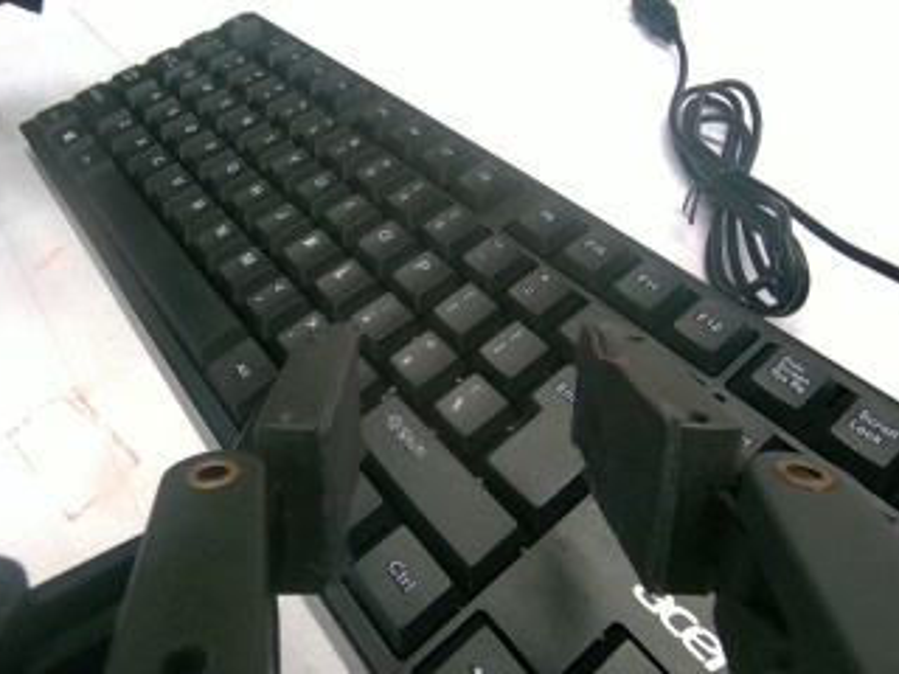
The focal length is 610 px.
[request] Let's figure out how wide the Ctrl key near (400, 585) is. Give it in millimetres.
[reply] approximately 17 millimetres
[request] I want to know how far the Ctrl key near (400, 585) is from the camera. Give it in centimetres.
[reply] approximately 13 centimetres
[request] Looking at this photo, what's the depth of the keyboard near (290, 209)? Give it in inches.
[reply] approximately 8 inches
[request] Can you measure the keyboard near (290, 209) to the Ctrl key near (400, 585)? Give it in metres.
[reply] approximately 0.13 metres
